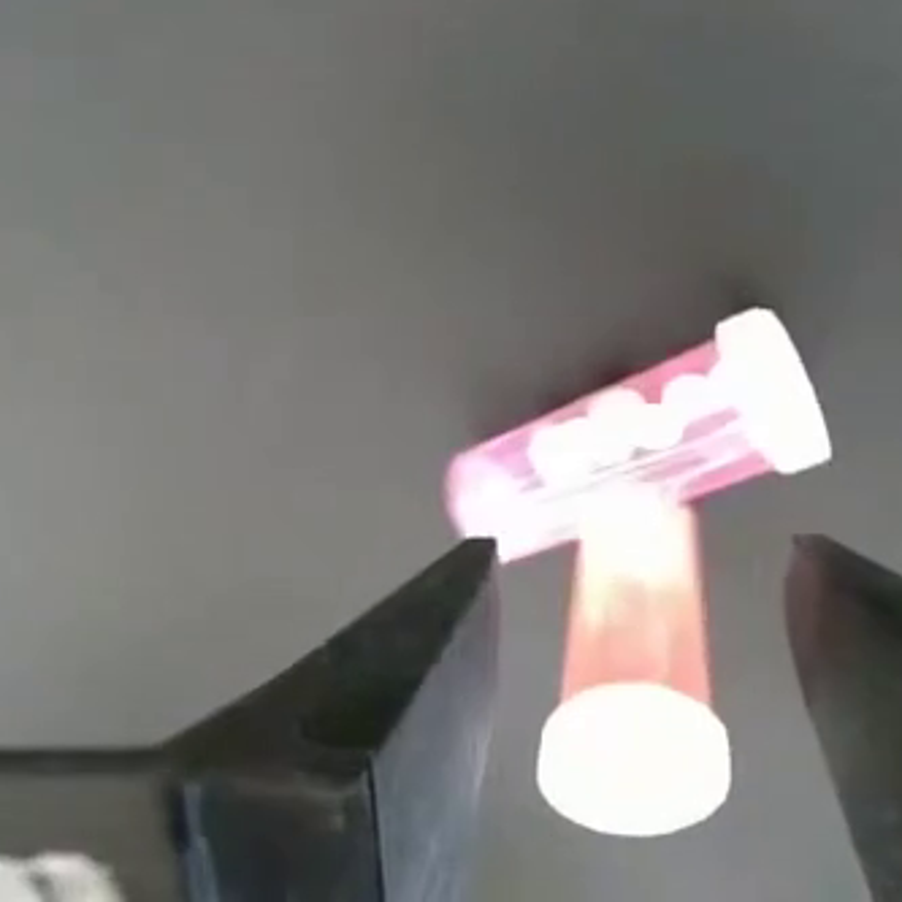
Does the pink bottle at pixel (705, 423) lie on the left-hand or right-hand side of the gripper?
Easy: right.

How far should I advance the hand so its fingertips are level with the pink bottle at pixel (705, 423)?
I'd say 4 cm.

